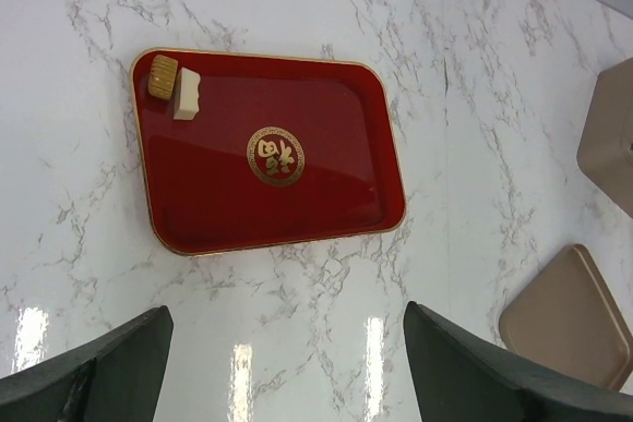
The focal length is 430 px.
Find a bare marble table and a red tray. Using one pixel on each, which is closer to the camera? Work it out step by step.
Bare marble table: at (33, 217), depth: about 30.2 cm
Red tray: at (349, 207), depth: about 40.9 cm
Compare the depths: 30.2 < 40.9
Answer: bare marble table
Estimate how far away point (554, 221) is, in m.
0.532
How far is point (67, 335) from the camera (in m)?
0.303
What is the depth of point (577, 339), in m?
0.524
